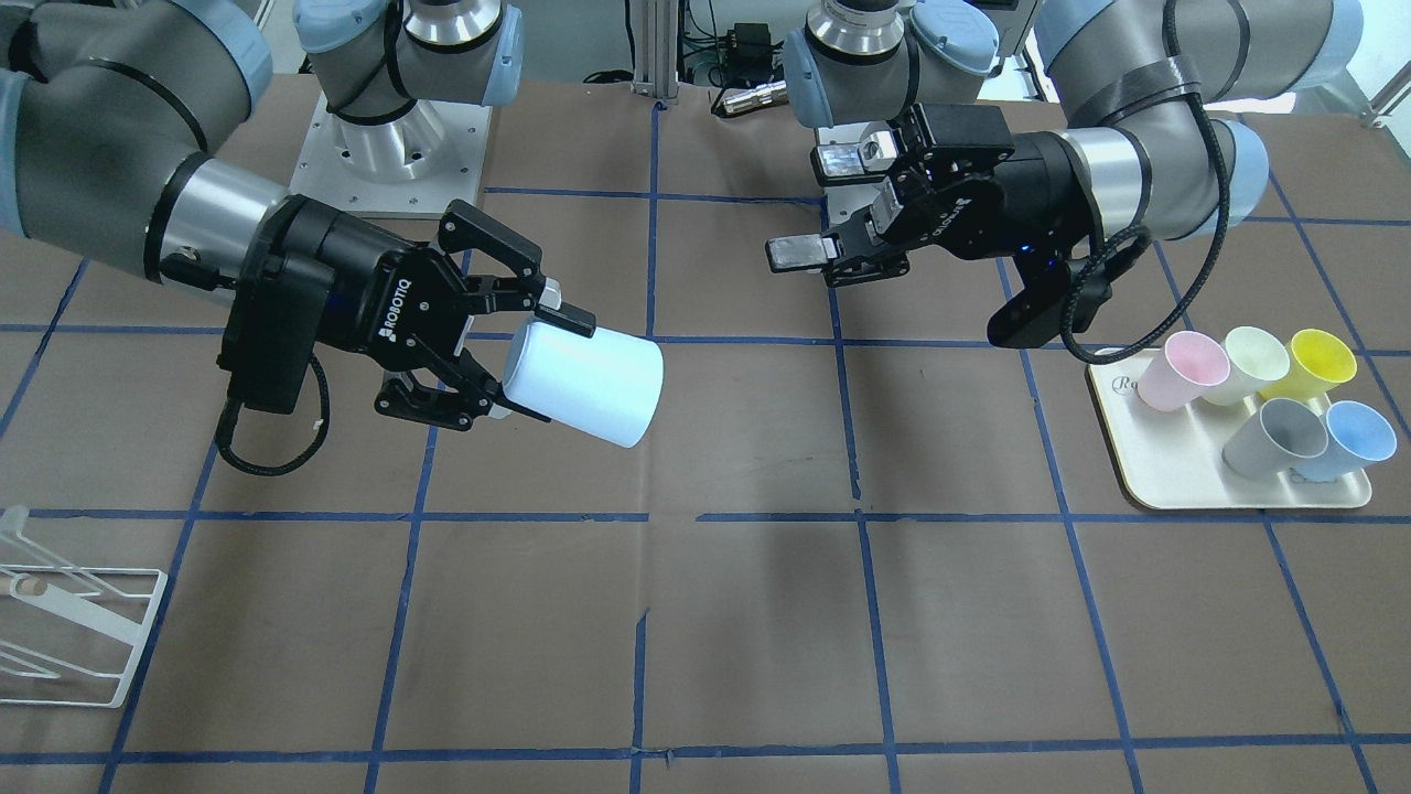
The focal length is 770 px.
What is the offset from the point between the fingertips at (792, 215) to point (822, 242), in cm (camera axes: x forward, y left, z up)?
5.2, -2.6, -0.4
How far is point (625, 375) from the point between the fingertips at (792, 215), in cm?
14.0
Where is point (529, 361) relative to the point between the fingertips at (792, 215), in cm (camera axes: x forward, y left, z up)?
1.8, 15.6, -8.3
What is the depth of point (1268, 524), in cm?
87.8
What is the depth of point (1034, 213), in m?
0.451
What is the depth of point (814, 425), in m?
0.917
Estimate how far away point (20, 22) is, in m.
0.429
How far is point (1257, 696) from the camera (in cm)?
78.7
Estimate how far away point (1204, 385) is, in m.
0.909
